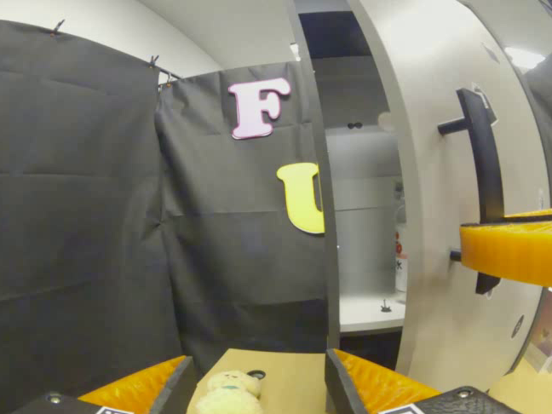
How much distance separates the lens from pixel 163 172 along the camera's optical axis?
3.666 ft

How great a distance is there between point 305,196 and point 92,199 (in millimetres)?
795

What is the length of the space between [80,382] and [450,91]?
49.72 inches

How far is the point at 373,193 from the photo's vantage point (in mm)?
646

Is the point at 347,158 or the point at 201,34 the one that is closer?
the point at 347,158

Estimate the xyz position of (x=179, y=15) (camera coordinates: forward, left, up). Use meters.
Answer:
(1.858, 0.857, 2.085)

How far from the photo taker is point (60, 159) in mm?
711

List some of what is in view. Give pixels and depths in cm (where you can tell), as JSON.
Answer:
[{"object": "small plush toy", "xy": [231, 403], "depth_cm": 44.9}, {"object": "bottle", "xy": [399, 250]}, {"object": "cabinet door", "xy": [442, 160]}]

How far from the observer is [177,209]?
108.3cm

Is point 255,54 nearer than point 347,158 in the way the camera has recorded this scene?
No

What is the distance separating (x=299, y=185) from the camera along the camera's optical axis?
1.040 meters

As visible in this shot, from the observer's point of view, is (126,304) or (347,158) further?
(126,304)

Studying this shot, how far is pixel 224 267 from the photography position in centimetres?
103.3

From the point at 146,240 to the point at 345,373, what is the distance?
105.5cm

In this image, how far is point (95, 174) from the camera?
84.5 centimetres

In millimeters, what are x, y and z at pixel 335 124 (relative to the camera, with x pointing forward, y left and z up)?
(664, -155, 240)

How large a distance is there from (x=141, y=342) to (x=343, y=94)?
119.4 centimetres

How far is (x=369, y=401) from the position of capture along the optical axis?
0.078 m
